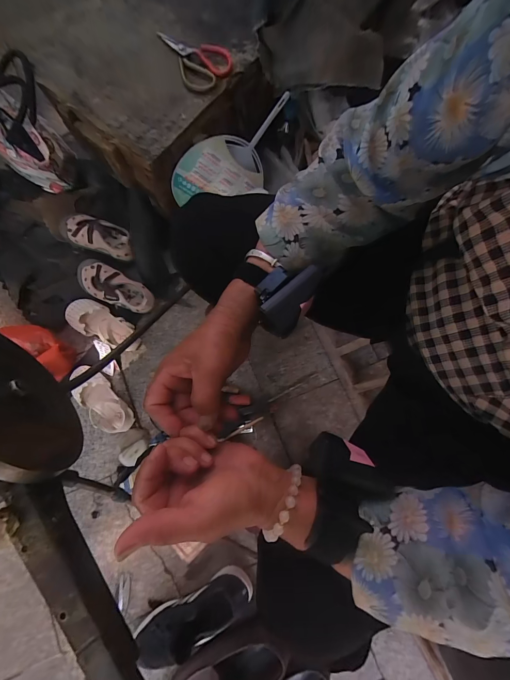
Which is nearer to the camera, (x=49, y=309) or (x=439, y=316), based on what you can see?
(x=439, y=316)

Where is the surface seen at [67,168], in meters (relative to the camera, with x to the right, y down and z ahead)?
(-0.440, -0.401, 0.706)

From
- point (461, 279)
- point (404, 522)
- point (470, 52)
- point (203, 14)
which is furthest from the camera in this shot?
point (203, 14)

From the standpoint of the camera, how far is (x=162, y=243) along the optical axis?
691mm

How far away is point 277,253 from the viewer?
0.962 ft

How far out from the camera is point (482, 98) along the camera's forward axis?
0.630 ft

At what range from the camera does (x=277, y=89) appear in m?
0.57

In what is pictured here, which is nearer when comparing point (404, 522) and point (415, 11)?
point (404, 522)

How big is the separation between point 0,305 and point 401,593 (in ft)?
3.03

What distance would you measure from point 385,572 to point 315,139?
30.27 inches

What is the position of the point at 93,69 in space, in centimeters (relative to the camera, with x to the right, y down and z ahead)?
(-32.0, -53.6, 59.7)

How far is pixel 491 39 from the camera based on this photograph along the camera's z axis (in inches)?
7.00

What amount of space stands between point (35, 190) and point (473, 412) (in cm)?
99.4

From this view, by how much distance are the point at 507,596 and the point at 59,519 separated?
344 mm

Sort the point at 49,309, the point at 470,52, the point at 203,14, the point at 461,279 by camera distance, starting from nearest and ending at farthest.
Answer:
the point at 470,52
the point at 461,279
the point at 203,14
the point at 49,309

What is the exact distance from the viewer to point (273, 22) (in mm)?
520

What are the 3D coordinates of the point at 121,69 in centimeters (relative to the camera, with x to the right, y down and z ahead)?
(-25.9, -52.3, 58.3)

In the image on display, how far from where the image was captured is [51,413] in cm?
30.0

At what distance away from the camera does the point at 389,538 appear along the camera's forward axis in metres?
0.23

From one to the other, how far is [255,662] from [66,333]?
0.78m

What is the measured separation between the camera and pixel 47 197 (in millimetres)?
726

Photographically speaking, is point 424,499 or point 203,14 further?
point 203,14

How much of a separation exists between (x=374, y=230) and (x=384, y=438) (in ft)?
0.82
